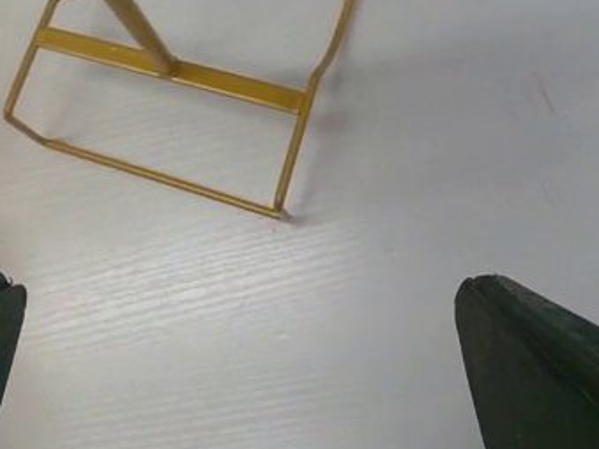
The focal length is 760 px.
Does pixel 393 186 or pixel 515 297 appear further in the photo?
pixel 393 186

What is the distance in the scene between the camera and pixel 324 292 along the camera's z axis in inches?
15.97

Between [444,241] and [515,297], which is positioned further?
[444,241]

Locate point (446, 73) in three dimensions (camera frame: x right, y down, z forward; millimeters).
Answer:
(79, -82, 414)

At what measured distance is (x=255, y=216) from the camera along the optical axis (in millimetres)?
415

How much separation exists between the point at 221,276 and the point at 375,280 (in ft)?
0.269

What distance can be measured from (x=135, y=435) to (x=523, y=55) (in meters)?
0.290

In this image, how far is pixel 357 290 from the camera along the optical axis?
1.324 feet

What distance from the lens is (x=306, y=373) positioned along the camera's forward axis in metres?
0.401

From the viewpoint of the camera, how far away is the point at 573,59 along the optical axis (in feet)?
1.337

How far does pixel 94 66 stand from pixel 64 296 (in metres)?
0.134

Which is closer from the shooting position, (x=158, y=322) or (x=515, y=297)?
(x=515, y=297)

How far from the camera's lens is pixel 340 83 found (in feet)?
1.377

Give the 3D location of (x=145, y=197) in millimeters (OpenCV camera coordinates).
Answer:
(-86, -16, 423)

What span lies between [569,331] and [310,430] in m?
0.303

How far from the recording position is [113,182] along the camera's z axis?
426 mm

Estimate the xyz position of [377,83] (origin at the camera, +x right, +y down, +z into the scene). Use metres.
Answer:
(0.042, -0.077, 0.417)

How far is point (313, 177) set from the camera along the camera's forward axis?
0.414 m

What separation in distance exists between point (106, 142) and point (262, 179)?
94 millimetres

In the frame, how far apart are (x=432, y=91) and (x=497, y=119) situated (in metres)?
0.037

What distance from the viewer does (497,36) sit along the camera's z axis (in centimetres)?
41.4
